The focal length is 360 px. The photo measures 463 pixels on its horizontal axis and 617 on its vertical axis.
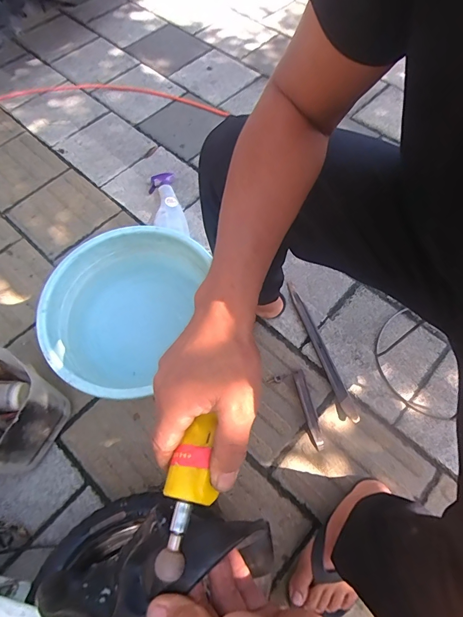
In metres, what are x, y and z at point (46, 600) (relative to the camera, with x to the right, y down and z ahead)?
(-0.174, 0.274, 0.333)

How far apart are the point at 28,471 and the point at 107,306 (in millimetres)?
364

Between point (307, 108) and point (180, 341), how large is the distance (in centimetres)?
23.5

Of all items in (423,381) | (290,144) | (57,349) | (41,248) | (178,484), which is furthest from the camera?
(41,248)

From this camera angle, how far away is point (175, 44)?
1290 mm

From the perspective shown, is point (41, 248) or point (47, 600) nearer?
point (47, 600)

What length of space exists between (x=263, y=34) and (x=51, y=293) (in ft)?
4.14

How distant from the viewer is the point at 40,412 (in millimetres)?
646

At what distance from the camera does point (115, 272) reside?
0.82m

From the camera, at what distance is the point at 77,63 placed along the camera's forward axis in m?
1.22

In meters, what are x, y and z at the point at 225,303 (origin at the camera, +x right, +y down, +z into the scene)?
(-0.005, -0.004, 0.299)

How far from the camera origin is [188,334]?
31.1 cm

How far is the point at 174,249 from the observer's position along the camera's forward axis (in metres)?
0.81

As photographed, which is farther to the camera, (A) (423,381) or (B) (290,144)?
(A) (423,381)

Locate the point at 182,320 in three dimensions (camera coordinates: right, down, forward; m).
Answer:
(-0.118, 0.030, 0.860)

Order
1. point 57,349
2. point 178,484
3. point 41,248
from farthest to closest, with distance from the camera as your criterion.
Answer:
point 41,248
point 57,349
point 178,484

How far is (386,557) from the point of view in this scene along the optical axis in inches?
16.49

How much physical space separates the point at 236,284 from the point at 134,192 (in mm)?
834

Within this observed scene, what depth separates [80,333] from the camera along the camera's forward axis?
771mm

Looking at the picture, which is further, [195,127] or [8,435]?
[195,127]

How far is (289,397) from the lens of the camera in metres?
0.78

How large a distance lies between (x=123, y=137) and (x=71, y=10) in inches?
19.11

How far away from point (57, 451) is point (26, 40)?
1306 millimetres
